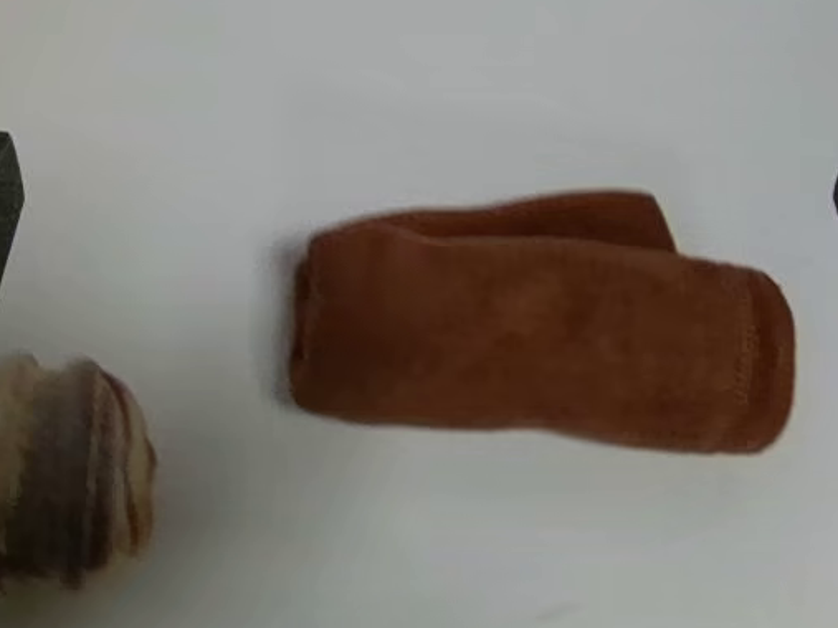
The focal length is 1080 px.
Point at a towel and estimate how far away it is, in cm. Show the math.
Location: (518, 316)
Edge pixels: (293, 288), (793, 334)
Size in pixels = sqrt((793 - 293)^2 + (334 - 288)^2) = 502 px
True size ≈ 15.5 cm
Distance = focal length * true size / size in pixels = 1080 * 15.5 / 502 = 33.3 cm
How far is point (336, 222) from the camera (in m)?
0.389
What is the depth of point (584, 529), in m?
0.347
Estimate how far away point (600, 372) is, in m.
0.320
